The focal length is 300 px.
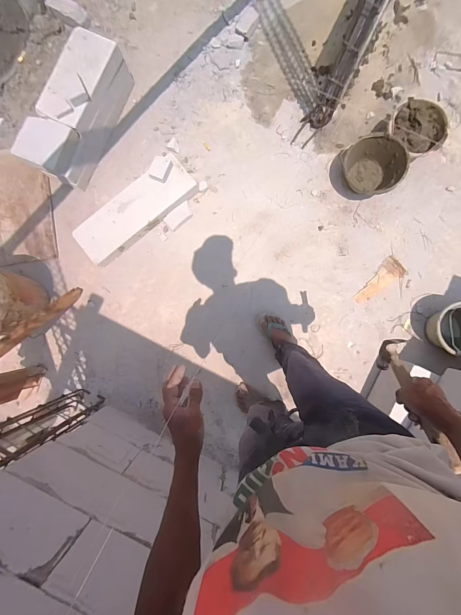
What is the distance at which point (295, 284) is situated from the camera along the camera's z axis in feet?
4.50

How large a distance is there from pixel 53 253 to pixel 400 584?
5.115 ft

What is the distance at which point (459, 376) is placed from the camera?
103.6 centimetres

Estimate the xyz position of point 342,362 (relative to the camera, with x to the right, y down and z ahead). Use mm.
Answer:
(504, 246, 1342)

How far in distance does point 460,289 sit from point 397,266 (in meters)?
0.32

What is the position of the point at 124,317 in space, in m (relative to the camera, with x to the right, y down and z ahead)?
(-0.488, 0.046, 1.370)

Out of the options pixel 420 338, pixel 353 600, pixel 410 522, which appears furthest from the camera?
pixel 420 338

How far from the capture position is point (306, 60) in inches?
55.41

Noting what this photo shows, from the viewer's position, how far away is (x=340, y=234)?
1.39 metres

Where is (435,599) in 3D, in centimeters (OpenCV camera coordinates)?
(11.4, 16.2, 16.6)

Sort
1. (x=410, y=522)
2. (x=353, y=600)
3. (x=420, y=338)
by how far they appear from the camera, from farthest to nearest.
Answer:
(x=420, y=338) > (x=410, y=522) > (x=353, y=600)

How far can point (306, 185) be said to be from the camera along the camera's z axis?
139.0 cm

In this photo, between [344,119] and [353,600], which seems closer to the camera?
[353,600]

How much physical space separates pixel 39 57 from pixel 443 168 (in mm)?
1926

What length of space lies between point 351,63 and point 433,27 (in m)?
0.74

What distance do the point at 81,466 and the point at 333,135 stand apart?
1669 mm

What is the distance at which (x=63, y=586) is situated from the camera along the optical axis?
0.57 metres

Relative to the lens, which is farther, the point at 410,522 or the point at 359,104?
the point at 359,104

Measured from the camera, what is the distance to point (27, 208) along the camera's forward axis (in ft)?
4.54

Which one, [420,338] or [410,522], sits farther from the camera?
[420,338]

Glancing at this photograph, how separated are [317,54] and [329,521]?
1815mm

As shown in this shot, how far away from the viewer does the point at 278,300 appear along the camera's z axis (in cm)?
137.2

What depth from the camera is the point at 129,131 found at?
1.38 m
